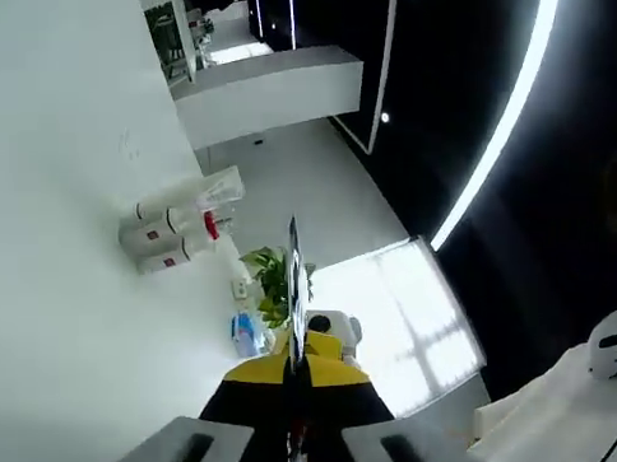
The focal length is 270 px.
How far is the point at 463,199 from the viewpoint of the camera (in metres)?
1.945

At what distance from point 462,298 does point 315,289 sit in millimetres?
1665

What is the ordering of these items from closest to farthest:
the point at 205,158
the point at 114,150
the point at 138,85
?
1. the point at 114,150
2. the point at 138,85
3. the point at 205,158

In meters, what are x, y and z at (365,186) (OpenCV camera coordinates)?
(0.719, -0.561, 3.329)

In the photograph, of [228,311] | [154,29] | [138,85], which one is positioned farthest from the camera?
[154,29]

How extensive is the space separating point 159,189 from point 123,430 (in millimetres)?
489

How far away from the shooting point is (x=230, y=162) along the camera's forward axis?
3427 millimetres

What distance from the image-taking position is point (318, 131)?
382.7 cm

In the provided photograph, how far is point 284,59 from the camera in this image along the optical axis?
2.551m

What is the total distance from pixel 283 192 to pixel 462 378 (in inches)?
116.71

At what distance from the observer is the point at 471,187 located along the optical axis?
5.983 ft

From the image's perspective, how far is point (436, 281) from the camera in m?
2.731

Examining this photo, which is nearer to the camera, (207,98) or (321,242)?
(207,98)

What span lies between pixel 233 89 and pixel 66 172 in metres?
2.571

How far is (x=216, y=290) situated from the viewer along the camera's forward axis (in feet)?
2.591

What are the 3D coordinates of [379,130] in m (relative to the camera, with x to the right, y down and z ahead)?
(0.921, -1.292, 3.226)

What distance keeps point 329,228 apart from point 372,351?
55.18 inches

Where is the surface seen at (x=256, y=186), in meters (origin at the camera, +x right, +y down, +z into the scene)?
(-0.632, -0.548, 3.243)

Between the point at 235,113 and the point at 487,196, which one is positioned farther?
the point at 235,113

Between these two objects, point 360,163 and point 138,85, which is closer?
point 138,85

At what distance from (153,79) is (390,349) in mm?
2689

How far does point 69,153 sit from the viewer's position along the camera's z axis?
0.205 meters

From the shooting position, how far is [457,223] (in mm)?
2136
